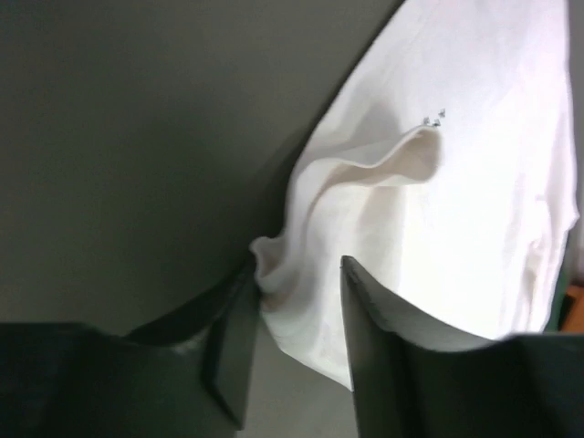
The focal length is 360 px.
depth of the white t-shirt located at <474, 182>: 26.3 cm
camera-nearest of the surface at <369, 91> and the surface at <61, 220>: the surface at <61, 220>
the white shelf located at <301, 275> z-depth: no white shelf in view
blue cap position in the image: not in view
